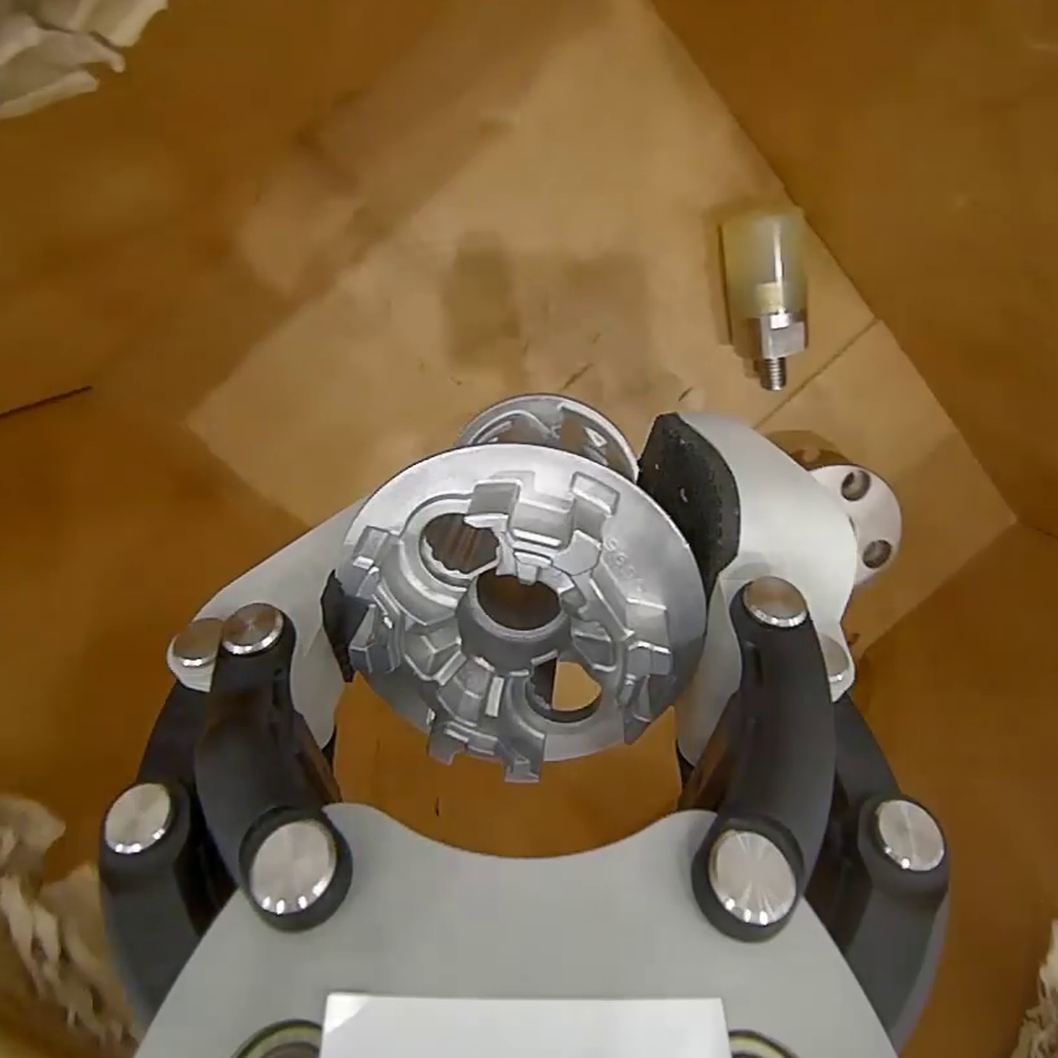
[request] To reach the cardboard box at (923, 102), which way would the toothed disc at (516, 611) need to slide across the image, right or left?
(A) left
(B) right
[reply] B
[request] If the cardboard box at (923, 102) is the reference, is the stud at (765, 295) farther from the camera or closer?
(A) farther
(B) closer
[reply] A
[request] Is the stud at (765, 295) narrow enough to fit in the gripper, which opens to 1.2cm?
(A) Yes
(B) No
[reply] B
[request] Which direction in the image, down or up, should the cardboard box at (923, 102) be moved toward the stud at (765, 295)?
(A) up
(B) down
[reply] B
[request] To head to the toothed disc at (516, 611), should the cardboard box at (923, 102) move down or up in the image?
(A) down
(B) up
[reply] A
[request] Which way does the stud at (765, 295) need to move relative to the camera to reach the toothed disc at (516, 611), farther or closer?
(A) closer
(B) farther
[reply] A
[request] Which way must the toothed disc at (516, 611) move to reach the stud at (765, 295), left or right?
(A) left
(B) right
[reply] B
